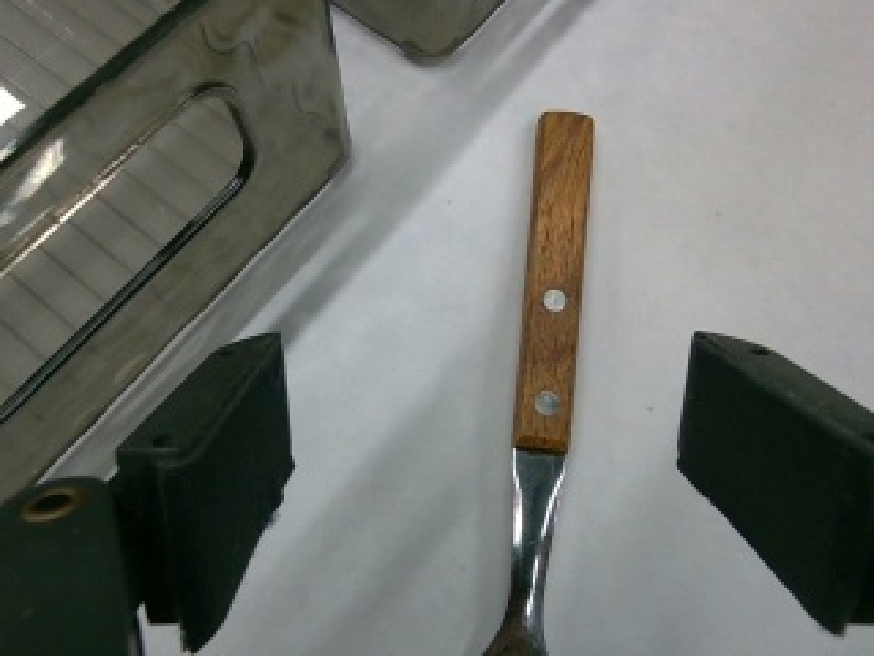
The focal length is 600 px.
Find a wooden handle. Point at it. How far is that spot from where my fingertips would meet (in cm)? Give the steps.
Where the fingertips would meet: at (487, 368), depth ≈ 11.4 cm
Wooden handle: at (550, 312), depth ≈ 14.9 cm
Forward = object depth - fingertip depth = 14.9 - 11.4 = 3.5 cm
Right of the fingertips ≈ 1.9 cm
Down from the fingertips ≈ -1.2 cm
Distance = √(forward² + right² + down²) = √(3.5² + 1.9² + (-1.2)²) = 4.2 cm
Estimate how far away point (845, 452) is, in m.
0.07
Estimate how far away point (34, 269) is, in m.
0.16
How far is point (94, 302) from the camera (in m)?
0.16
